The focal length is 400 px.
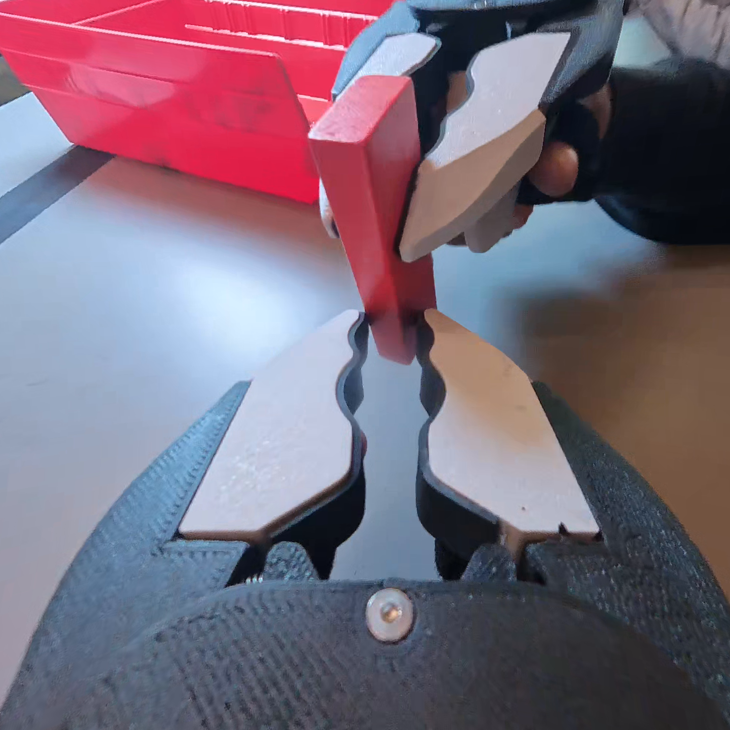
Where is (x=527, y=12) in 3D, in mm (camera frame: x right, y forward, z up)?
(56, 126, 122)

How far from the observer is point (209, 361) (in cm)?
22.6

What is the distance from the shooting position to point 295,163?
0.280 metres

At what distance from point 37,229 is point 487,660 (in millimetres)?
386

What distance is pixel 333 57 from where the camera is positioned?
38.5 cm

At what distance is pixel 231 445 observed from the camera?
0.081 meters

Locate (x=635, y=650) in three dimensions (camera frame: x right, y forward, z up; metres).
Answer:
(0.032, 0.047, -0.034)

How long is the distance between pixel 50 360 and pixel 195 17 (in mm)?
429

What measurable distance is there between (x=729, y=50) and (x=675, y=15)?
0.372ft

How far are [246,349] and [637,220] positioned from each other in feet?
0.936

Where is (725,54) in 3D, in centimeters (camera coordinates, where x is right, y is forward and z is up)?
(64.9, 63.4, 56.0)

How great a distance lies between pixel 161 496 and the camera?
7.2 centimetres

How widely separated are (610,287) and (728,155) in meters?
0.098

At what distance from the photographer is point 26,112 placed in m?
0.436

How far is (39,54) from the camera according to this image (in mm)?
303

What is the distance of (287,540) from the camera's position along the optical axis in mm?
68

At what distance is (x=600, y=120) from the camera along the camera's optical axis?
19.2 cm
